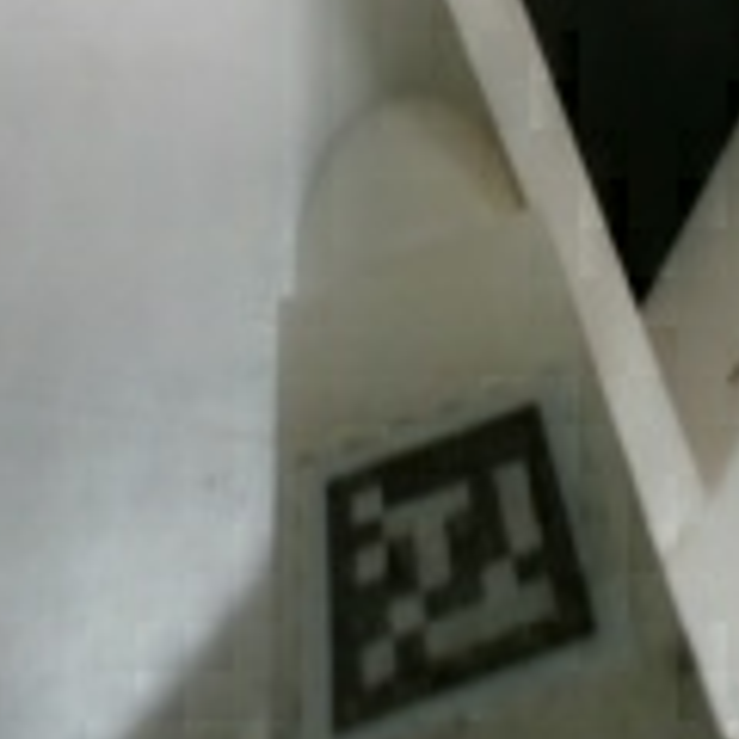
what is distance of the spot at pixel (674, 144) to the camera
Roughly 0.134 m from the viewpoint.
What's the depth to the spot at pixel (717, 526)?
The spot at pixel (717, 526) sits about 0.122 m away.
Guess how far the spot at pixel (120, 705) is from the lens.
Looks like 0.139 m.
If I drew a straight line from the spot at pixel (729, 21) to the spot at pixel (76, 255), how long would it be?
~0.088 m
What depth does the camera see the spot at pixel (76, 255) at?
Estimated at 0.124 m.
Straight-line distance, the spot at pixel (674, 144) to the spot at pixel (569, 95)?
Somewhere around 0.016 m.
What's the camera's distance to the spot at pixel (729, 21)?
Estimated at 0.130 m.
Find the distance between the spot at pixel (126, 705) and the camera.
Depth: 0.139 m.
